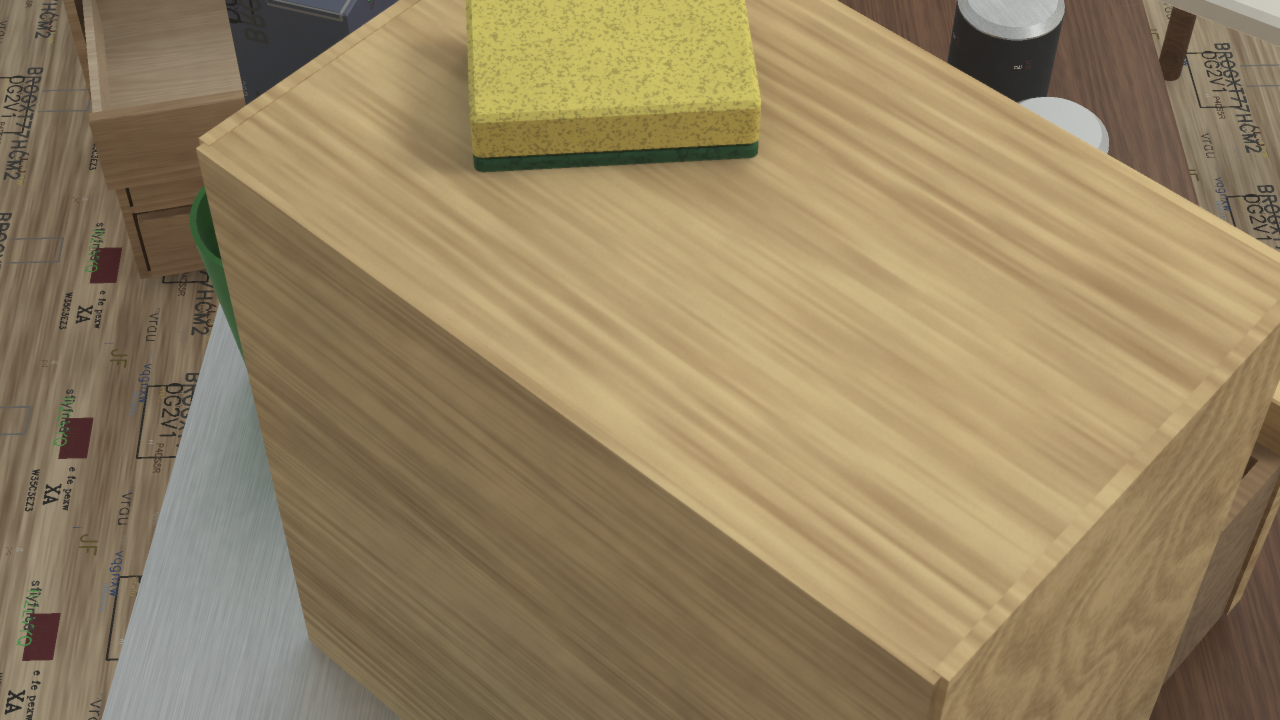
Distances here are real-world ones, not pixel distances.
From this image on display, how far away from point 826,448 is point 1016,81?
1.522 ft

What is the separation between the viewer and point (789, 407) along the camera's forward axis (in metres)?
0.64

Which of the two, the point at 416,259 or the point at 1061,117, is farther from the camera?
the point at 1061,117

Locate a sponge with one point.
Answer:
(610, 83)

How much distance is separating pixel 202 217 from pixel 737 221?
37.2cm

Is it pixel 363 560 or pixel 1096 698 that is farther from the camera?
pixel 363 560

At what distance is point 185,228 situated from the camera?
214.1cm

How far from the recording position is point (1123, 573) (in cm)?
68.0

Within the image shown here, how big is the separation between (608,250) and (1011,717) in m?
0.20

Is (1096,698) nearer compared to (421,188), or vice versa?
(421,188)

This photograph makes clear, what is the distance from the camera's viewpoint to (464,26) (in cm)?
74.5

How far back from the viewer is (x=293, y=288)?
0.72m

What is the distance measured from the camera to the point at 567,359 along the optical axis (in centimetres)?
64.9

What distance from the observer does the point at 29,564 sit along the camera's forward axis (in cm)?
197.2

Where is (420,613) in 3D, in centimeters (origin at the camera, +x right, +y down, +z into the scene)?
(-8.7, 10.1, 82.8)

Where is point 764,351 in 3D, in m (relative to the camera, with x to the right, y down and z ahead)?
(0.039, -0.003, 0.651)

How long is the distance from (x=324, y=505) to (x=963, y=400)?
29.9cm

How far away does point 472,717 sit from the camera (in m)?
0.86
